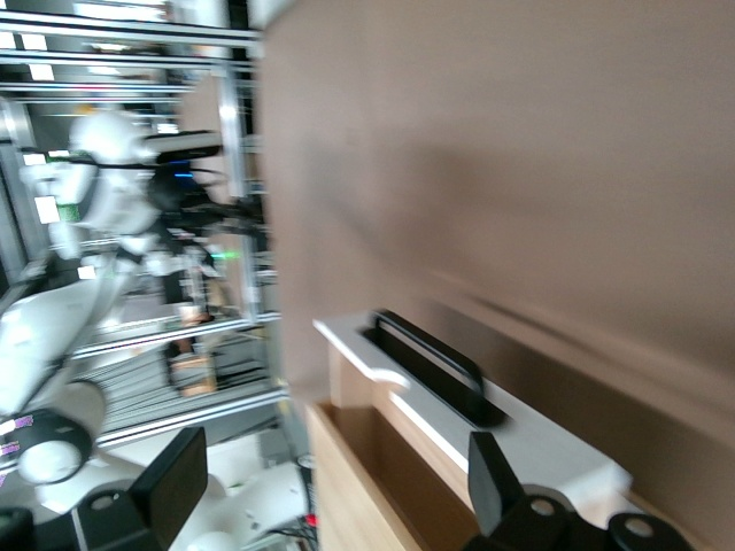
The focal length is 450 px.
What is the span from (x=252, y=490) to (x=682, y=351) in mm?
858

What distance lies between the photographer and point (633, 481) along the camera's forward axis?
0.39 m

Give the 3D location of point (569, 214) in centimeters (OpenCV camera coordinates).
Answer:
(18.0, -5.7, 40.2)

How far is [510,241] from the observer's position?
475 millimetres

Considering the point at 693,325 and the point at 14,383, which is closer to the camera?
the point at 693,325

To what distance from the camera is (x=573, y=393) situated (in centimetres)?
43.2

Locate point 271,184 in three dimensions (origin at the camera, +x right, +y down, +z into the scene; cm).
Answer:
(-30.3, -28.6, 136.3)

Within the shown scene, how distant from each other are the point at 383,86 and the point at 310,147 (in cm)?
35.7

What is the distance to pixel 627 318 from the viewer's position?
36.6 centimetres

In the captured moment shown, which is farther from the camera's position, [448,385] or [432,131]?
[432,131]

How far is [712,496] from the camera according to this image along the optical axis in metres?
0.33

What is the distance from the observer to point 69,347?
2.022 ft

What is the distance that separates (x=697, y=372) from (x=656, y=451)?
3.33 inches

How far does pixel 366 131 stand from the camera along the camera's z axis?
73.0 centimetres

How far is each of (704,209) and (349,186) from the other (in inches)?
23.86

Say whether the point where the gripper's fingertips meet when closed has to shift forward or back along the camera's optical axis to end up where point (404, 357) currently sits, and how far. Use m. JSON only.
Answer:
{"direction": "forward", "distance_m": 0.227}

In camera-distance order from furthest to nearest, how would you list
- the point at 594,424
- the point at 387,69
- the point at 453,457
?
the point at 387,69, the point at 594,424, the point at 453,457

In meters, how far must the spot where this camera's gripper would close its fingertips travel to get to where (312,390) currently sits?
1.23

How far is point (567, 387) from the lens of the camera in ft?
1.44

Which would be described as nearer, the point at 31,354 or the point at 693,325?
the point at 693,325

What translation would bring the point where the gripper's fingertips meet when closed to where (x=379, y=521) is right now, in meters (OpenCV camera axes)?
(0.019, 0.149, 0.214)

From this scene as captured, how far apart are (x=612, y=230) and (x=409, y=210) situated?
0.33 meters

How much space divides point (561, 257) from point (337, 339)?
9.04 inches

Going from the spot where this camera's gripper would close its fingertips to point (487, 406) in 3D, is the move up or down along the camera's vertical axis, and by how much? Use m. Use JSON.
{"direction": "down", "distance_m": 0.030}

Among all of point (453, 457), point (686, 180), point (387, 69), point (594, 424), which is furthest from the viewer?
point (387, 69)

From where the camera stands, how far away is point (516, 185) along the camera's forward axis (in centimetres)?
45.4

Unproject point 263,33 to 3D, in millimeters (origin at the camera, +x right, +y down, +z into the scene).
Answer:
(-282, -643, 1164)
